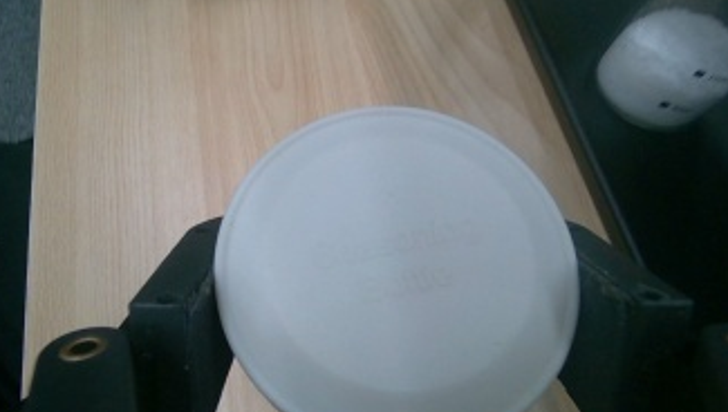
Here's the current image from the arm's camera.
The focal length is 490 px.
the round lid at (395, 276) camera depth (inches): 3.0
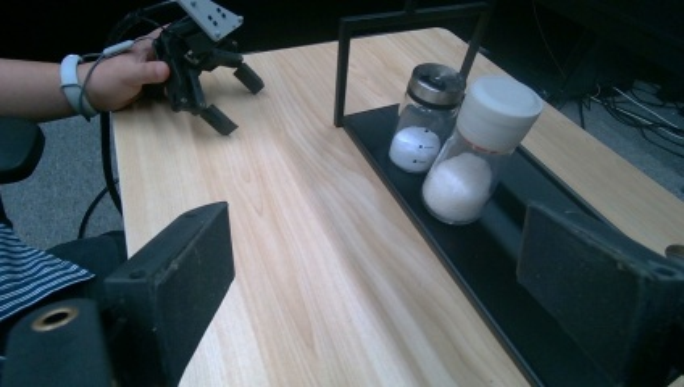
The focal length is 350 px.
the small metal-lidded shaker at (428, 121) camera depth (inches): 13.8
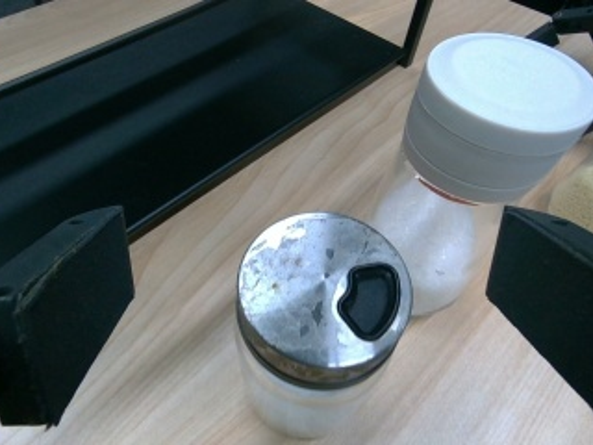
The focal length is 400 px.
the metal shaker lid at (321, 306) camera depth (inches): 4.3
